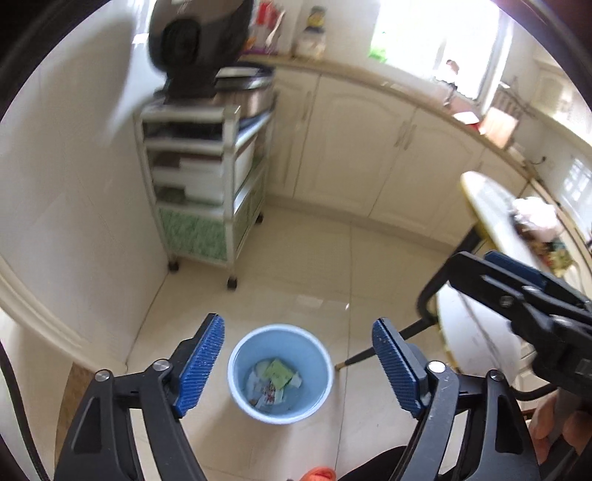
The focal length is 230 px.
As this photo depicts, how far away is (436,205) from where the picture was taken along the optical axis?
3.559 feet

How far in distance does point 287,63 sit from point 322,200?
2.456 feet

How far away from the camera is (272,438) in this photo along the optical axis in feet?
2.091

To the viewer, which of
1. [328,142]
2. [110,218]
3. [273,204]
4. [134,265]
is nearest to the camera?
[110,218]

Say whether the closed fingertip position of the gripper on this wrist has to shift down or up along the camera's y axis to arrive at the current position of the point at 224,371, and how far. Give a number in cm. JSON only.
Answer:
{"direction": "down", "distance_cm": 38.5}

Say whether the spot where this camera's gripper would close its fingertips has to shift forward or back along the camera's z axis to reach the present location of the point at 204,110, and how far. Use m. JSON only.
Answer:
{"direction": "forward", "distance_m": 0.342}

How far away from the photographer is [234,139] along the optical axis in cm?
54.6

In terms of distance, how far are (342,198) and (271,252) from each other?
0.476 metres

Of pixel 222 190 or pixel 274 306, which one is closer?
pixel 222 190

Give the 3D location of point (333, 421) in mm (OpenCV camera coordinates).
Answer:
(138, 595, 700)

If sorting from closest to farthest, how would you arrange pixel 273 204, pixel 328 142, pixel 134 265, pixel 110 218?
pixel 110 218
pixel 134 265
pixel 328 142
pixel 273 204

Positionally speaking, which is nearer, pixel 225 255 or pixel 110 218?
pixel 110 218

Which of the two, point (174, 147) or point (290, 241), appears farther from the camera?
point (290, 241)

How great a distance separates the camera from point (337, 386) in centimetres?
78.8

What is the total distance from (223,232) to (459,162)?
1.084m

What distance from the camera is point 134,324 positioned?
76.9cm

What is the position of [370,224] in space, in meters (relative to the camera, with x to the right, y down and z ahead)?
(0.436, -0.189, 1.305)

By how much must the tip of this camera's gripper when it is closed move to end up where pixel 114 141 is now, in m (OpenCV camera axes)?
(-0.515, -0.365, 0.332)

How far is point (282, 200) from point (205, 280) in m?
0.621

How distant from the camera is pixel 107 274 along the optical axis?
587 millimetres

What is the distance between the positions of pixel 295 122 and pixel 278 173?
1.011 ft

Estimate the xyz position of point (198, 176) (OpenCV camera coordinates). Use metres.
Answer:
(-0.304, -0.254, 0.662)

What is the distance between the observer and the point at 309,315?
3.196ft

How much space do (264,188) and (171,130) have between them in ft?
2.242

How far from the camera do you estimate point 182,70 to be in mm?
345

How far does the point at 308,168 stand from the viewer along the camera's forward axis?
111.8 centimetres

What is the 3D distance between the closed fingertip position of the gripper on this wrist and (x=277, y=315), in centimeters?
84.6
